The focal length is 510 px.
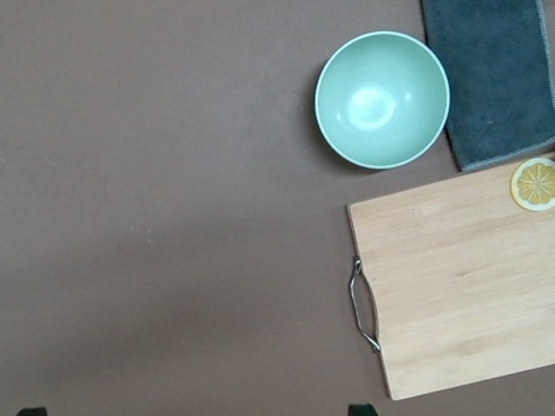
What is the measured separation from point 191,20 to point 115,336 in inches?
14.39

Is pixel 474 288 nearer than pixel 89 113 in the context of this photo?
No

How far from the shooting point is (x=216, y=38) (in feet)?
1.806

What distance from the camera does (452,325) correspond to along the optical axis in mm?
588

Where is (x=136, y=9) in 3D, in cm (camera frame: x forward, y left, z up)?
(54.1, 15.2, 21.3)

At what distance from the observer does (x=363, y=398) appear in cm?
59.7

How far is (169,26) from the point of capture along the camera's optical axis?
0.545 metres

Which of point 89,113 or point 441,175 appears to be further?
point 441,175

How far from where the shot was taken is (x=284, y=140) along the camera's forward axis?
0.566 meters

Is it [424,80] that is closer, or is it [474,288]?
[424,80]

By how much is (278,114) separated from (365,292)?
0.733ft

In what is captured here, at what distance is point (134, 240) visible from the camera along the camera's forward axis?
0.562m

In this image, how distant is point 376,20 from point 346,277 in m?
0.284

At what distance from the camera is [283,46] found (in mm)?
557

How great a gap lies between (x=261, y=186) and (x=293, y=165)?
0.141ft

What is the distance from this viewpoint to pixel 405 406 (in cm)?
60.0

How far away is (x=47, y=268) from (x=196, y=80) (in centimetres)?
27.2

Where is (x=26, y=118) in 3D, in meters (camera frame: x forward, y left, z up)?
(0.541, 0.277, 0.100)

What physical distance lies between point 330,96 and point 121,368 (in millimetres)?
388

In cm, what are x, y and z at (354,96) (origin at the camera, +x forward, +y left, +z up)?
(55.8, -8.1, 12.0)

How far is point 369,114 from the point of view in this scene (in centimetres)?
56.3
